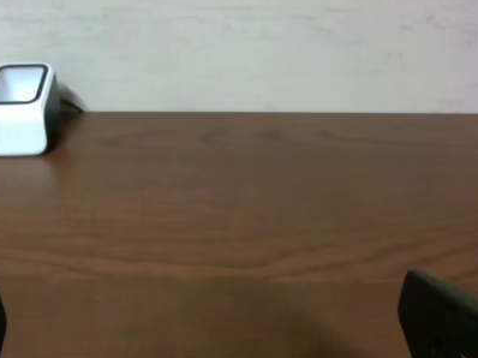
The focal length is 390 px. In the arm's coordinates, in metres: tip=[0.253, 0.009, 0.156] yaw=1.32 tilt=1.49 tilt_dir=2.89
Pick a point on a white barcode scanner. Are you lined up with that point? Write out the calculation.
White barcode scanner: at (16, 117)
Where the gripper would land if it went straight down: below the image
Gap right in the image ≈ -0.215 m
Gap up in the image ≈ 0.373 m
Image right, in the arm's axes = (cos(yaw), sin(yaw)) = (cos(1.32), sin(1.32)) = (0.248, 0.969)
Image up, in the arm's axes = (-sin(yaw), cos(yaw)) = (-0.969, 0.248)
Move = gap right × image right + gap up × image up = -0.215 × (0.248, 0.969) + 0.373 × (-0.969, 0.248) = (-0.415, -0.116) m
Goal = tip + move = (0.253, 0.009) + (-0.415, -0.116) = (-0.162, -0.107) m
Distance to move = √((-0.415)² + (-0.116)²) = 0.431 m
Lined up (within 0.02 m)? 0.431 ≥ 0.02, so no
